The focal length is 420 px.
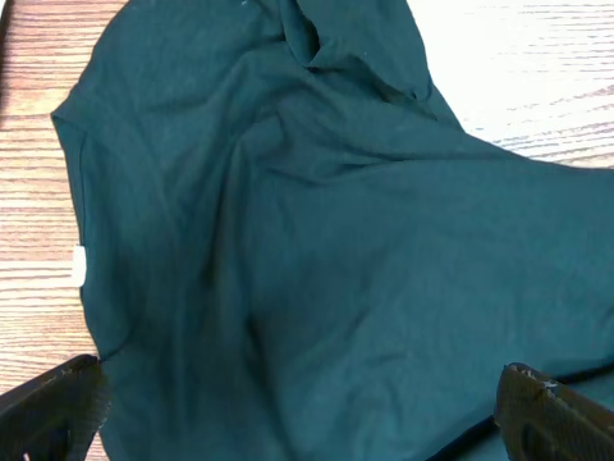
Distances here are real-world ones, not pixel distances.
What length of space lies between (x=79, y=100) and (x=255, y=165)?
130mm

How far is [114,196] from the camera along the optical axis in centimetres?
29.3

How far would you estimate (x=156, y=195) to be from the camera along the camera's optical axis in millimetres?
296

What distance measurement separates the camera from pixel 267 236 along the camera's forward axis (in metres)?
0.299

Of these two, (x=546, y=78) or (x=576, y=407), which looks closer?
(x=576, y=407)

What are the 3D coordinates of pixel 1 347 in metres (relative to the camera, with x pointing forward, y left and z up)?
(0.308, 0.231, -0.089)

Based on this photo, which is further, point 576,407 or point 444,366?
point 444,366

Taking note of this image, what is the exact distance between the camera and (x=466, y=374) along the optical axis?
31.2 cm

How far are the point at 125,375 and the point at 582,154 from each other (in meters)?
0.366

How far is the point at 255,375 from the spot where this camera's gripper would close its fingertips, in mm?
226

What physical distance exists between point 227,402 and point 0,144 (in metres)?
0.248

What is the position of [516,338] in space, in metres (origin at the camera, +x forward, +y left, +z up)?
(0.309, -0.155, -0.081)

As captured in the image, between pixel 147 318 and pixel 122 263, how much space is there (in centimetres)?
4.4

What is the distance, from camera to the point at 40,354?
309 mm

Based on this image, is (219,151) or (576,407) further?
(219,151)

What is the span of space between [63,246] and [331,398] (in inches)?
8.99

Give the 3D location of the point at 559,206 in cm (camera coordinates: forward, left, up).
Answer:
(30.0, -18.2, 1.7)

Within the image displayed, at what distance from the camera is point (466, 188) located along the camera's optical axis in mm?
295

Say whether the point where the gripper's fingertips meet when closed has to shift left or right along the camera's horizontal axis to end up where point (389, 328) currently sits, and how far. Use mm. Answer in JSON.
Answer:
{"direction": "right", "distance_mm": 63}

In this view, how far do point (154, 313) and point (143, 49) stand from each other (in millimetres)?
186

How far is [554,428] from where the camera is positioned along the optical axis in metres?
0.075

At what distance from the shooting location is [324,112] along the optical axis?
0.943 feet

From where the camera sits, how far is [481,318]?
1.009 ft

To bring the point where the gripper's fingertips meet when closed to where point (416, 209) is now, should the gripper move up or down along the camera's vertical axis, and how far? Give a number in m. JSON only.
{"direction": "up", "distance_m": 0.049}

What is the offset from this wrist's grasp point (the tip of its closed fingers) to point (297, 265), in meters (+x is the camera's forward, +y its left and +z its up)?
(0.206, 0.005, 0.008)
